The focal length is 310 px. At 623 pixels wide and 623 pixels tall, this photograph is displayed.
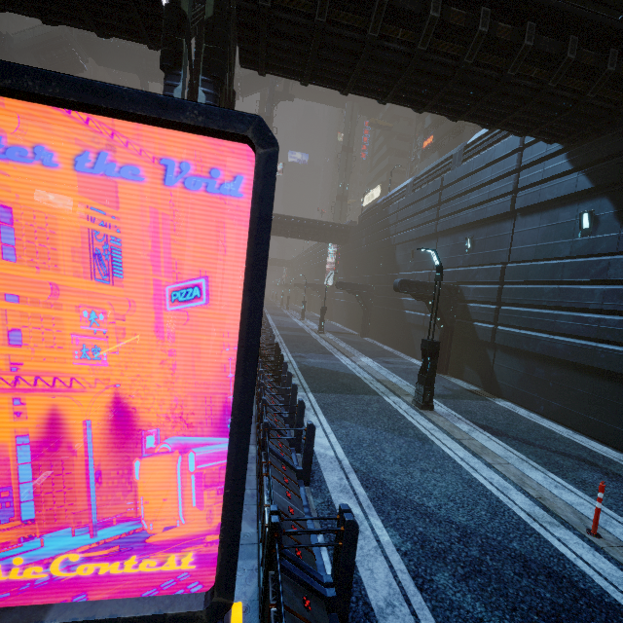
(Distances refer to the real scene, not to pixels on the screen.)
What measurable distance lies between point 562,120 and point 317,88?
59.7 meters

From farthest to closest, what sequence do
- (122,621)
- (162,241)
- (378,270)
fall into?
(378,270)
(162,241)
(122,621)

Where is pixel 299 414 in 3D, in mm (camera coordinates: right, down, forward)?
(-277, 2336, 7086)

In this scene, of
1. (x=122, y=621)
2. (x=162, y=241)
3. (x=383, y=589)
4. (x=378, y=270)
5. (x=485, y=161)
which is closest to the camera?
(x=122, y=621)

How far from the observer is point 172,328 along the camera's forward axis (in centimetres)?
927

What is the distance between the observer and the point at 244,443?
2236 millimetres

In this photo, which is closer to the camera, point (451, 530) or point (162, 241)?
point (451, 530)

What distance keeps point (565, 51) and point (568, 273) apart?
22.1 ft

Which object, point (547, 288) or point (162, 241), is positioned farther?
point (547, 288)

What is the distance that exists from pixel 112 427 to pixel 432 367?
954 centimetres

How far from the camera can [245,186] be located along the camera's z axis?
33250 mm

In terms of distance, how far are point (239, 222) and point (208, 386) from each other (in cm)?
2923

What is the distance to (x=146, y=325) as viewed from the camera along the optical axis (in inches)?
287

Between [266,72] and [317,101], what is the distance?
62.4 meters

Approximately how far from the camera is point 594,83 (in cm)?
879

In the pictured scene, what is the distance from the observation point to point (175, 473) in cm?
600

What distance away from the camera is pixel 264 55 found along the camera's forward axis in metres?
8.58

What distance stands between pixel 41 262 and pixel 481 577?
33.0 ft

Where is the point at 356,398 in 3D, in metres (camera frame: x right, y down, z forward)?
(1.68, 3.24, 11.57)

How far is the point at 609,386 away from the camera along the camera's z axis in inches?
385

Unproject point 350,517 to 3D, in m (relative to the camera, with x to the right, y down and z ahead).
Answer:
(0.44, 2.32, 3.50)

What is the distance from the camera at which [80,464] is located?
210 inches
